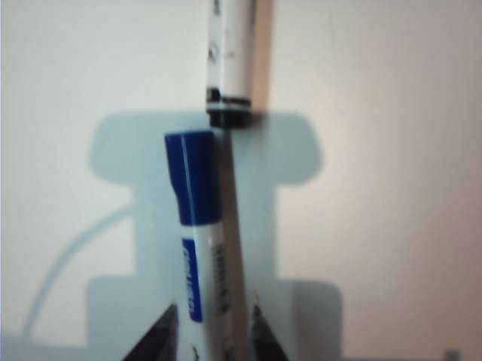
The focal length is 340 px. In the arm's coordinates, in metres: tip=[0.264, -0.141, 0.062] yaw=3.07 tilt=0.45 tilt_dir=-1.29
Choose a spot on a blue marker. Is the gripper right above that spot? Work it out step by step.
Blue marker: at (199, 249)
Where the gripper would land: (233, 282)
Offset right in the picture ≈ -0.011 m
Offset up in the picture ≈ 0.012 m
Picture right, in the arm's axes = (cos(yaw), sin(yaw)) = (cos(3.07), sin(3.07)) = (-0.997, 0.072)
Picture up, in the arm's axes = (-sin(yaw), cos(yaw)) = (-0.072, -0.997)
Move = offset right × picture right + offset up × picture up = -0.011 × (-0.997, 0.072) + 0.012 × (-0.072, -0.997) = (0.010, -0.013) m
Goal = tip + move = (0.264, -0.141) + (0.010, -0.013) = (0.274, -0.154) m
Length of the move = √(0.010² + (-0.013)²) = 0.016 m
Lined up (within 0.02 m)? 0.016 < 0.02, so yes
